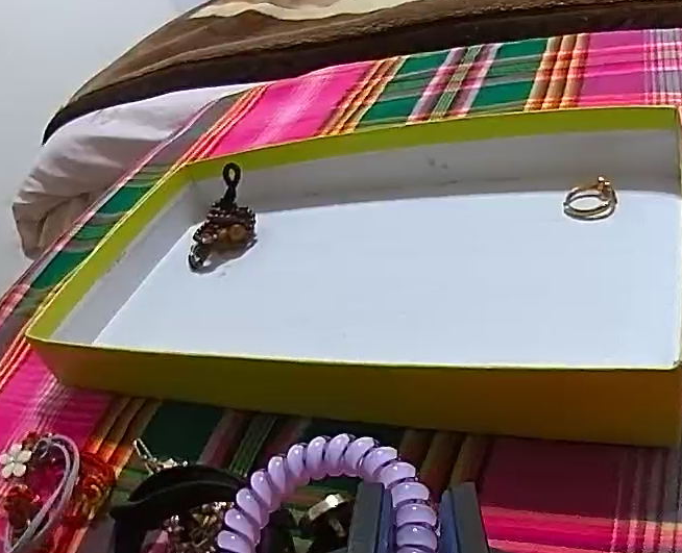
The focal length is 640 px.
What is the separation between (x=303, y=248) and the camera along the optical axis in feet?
1.011

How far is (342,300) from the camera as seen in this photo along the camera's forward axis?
0.264m

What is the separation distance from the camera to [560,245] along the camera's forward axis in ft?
0.794

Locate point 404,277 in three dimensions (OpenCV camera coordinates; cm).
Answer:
(2.6, 0.0, 26.2)

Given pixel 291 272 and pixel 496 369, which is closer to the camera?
pixel 496 369

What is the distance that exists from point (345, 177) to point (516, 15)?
0.336m

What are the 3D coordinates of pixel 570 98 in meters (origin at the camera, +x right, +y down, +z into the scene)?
(0.129, -0.105, 0.344)

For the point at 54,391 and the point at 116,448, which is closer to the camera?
the point at 116,448

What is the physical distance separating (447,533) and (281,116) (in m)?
0.422

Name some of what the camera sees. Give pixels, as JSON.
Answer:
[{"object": "gold ring", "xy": [589, 199]}, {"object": "purple coil bracelet", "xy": [300, 509]}]

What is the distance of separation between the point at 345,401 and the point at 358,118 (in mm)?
266

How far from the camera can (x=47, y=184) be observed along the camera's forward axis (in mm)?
846

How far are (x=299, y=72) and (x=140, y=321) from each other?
1.496ft

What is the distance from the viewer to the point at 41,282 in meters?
0.409

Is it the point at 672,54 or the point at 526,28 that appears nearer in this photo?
the point at 672,54

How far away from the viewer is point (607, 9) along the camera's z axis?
1.661 feet

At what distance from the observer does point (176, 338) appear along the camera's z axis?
28.8cm

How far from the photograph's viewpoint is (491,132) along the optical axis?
284 mm
